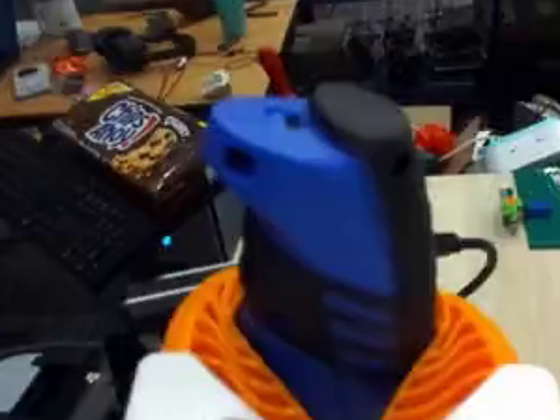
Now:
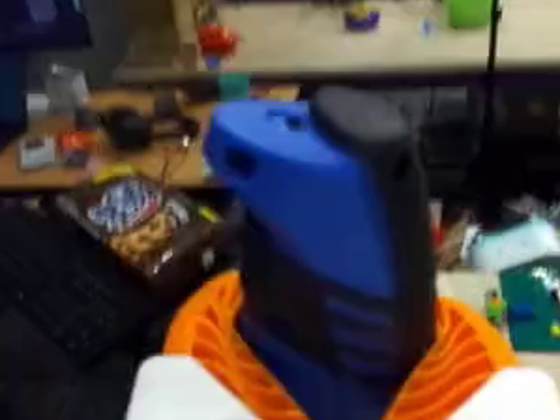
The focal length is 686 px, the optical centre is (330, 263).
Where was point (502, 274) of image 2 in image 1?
[517, 172]
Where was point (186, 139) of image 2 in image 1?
[182, 59]
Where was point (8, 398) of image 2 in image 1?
[28, 331]
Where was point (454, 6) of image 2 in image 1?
out of view
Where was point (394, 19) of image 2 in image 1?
out of view
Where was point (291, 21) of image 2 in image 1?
out of view
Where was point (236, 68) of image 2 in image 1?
out of view
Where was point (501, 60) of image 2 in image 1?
out of view
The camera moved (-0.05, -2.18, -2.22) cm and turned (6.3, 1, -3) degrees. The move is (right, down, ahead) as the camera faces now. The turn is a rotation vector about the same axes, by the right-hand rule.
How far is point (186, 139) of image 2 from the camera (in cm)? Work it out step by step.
Match in image 1: (182, 59)
Lens distortion: small
With the camera's turn undone = (182, 59) rotated by (-6.3, -1, 3) degrees = (182, 131)
Disparity in y = 131 - 139 = -8 px, too small to triangulate
Depth by eye ≈ 169.7 cm
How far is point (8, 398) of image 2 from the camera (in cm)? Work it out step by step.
Match in image 1: (28, 331)
Lens distortion: small
With the camera's turn undone = (28, 331) rotated by (-6.3, -1, 3) degrees = (3, 392)
Disparity in y = 392 - 398 = -6 px, too small to triangulate
Depth by eye ≈ 221.0 cm
